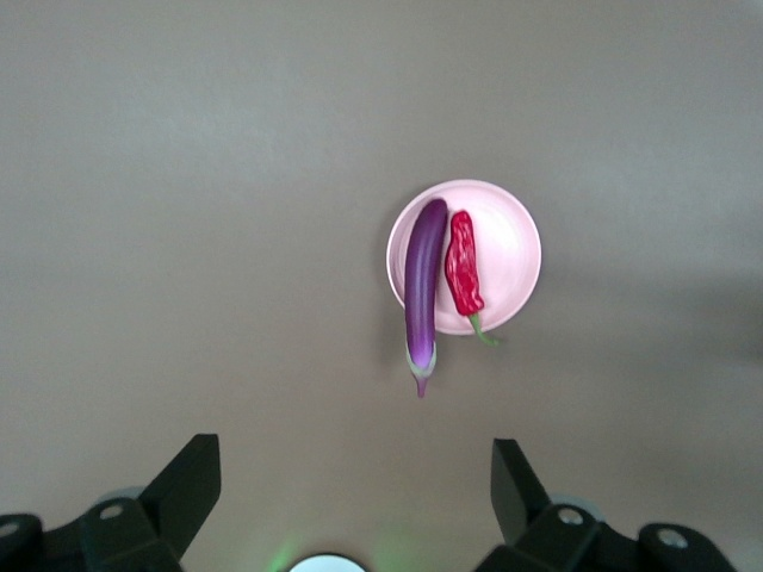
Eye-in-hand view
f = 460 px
Check whether the red chili pepper sits less than 1 m away from the jaw tips. Answer yes or no.
=> yes
gripper pushed 0.81 m where it points... still short of the purple eggplant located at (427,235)? Answer yes or no.
=> no
What is the lateral distance, with direction, from the gripper tips to the purple eggplant? Use metres. Just the number. Count right as positive.
=> 0.060
